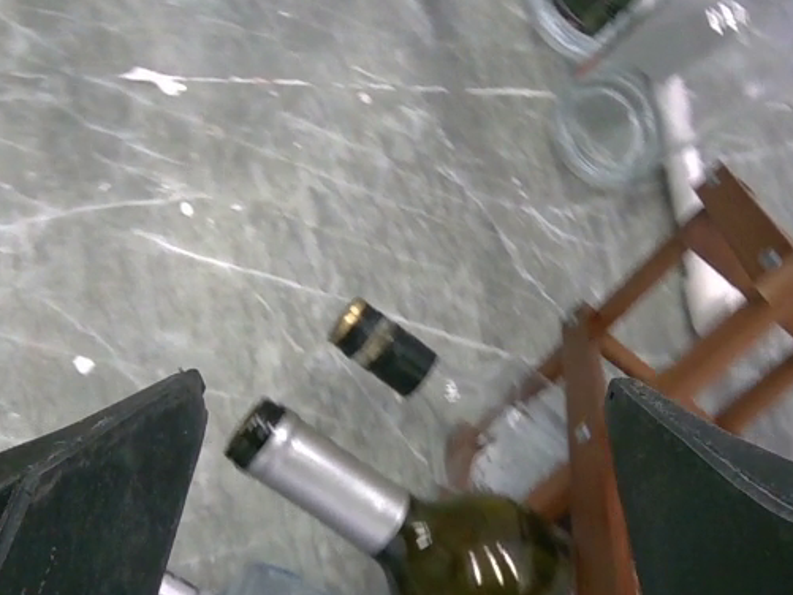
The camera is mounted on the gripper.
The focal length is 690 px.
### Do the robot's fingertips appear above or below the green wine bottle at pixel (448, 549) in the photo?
The robot's fingertips appear above the green wine bottle at pixel (448, 549) in the photo.

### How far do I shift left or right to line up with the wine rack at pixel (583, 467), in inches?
2.8 in to the right, approximately.

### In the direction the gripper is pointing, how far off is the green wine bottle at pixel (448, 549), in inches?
Roughly 0.6 in ahead of the tips.

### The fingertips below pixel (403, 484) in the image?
No.

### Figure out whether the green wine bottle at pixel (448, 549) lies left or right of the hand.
Looks like right.

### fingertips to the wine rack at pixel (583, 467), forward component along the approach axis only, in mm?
Around 52 mm forward.

